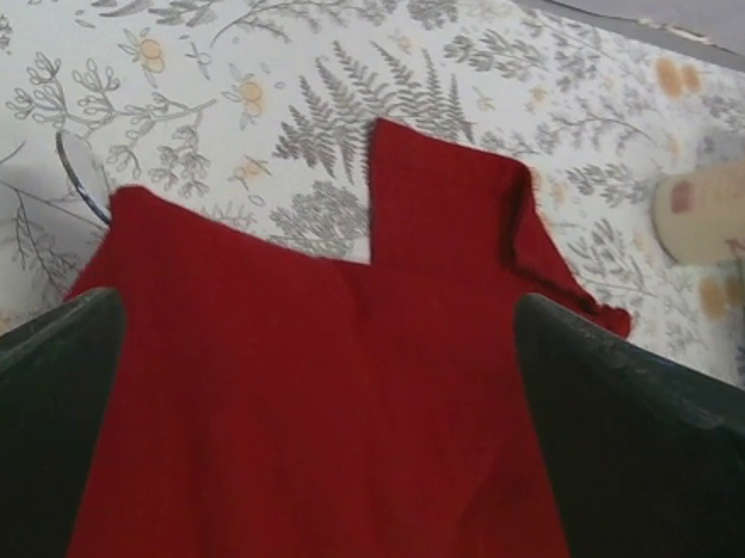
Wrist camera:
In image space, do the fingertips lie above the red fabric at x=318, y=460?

yes

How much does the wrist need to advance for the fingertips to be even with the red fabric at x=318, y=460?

40mm

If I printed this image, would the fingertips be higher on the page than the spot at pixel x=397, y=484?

yes

